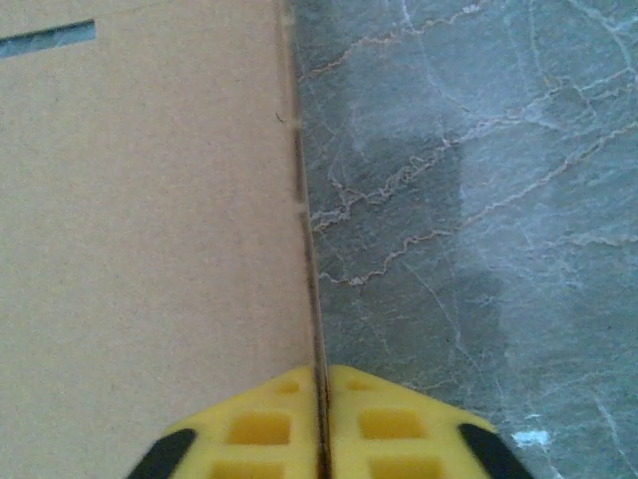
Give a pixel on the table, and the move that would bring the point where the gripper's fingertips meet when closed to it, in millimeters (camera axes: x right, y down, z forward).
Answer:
(458, 200), offset (30, -43, -5)

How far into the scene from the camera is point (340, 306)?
0.317 feet

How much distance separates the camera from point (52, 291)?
0.373 ft

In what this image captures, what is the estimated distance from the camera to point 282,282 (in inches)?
4.14

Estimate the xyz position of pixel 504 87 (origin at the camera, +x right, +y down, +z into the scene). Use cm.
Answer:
(3.9, -3.2, 8.4)

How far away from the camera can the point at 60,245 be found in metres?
0.11

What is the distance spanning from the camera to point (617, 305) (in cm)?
8.5

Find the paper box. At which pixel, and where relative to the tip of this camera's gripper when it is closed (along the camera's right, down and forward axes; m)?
(150,221), offset (-0.048, -0.039, 0.014)

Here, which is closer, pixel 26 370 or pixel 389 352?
pixel 389 352

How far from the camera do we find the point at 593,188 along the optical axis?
8.3cm

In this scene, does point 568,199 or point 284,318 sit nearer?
point 568,199

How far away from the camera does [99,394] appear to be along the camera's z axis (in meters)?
0.12

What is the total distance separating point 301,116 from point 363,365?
0.206 ft

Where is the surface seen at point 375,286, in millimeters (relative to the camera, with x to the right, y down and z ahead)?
(13, 12, 94)

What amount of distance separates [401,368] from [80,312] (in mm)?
93

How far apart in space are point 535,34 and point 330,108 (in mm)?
46

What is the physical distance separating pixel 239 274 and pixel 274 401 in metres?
0.04

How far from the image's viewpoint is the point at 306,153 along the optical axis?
0.09 meters

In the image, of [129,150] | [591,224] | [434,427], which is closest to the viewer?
[434,427]
